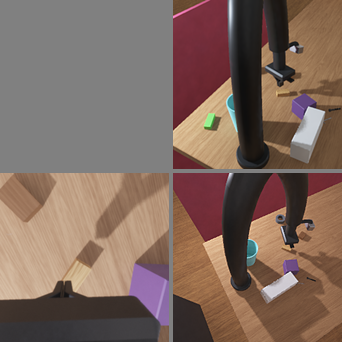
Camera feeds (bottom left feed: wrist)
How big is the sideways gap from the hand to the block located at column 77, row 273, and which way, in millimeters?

right: 15 mm

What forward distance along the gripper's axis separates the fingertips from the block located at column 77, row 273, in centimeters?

roughly 2 cm

